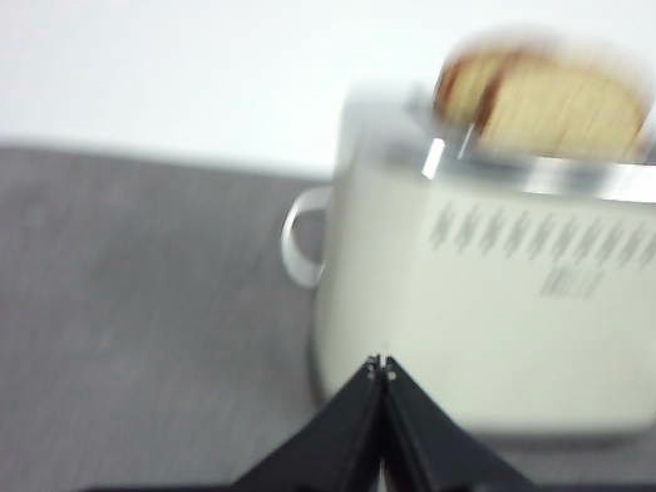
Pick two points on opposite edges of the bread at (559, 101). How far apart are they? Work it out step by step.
Real span: about 12.6 cm
Opposite edges: (437, 91), (648, 109)
Span in pixels = sqrt((648 - 437)^2 + (109 - 91)^2) = 212 px
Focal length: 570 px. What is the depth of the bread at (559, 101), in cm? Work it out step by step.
Distance = focal length * real span / span in pixels = 570 * 12.6 / 212 = 33.9 cm
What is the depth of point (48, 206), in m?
0.58
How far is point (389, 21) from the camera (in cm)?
72.6
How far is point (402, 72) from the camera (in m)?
0.76
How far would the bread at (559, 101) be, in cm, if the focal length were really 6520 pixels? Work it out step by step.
Distance = focal length * real span / span in pixels = 6520 * 12.6 / 212 = 387.5 cm
